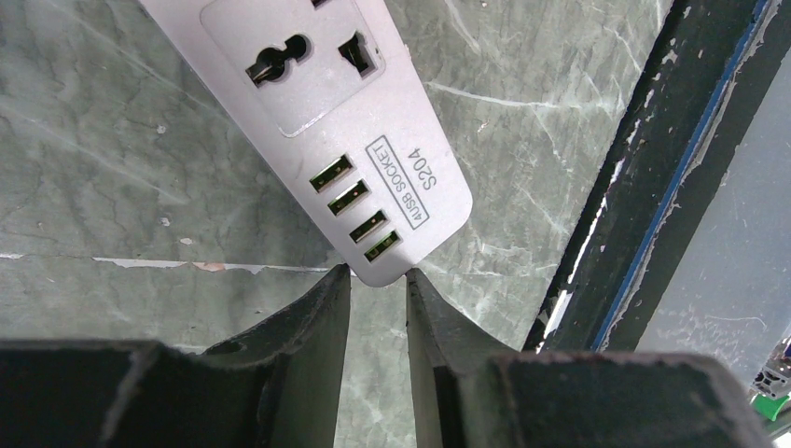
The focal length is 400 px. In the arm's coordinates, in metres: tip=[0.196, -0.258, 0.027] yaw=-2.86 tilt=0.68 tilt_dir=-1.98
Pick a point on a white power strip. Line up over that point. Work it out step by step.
White power strip: at (300, 63)
Going straight down, the gripper lands at: (378, 273)
Offset right in the picture ≈ -0.027 m
Offset up in the picture ≈ 0.072 m
Picture right, in the arm's axes = (cos(yaw), sin(yaw)) = (cos(-2.86), sin(-2.86)) = (-0.961, -0.278)
Picture up, in the arm's axes = (-sin(yaw), cos(yaw)) = (0.278, -0.961)
Move = offset right × picture right + offset up × picture up = -0.027 × (-0.961, -0.278) + 0.072 × (0.278, -0.961) = (0.046, -0.062) m
Target = tip + move = (0.196, -0.258) + (0.046, -0.062) = (0.242, -0.320) m
Length of the move = √(0.046² + (-0.062)²) = 0.077 m
Lined up already (within 0.02 m)? 0.077 ≥ 0.02, so no
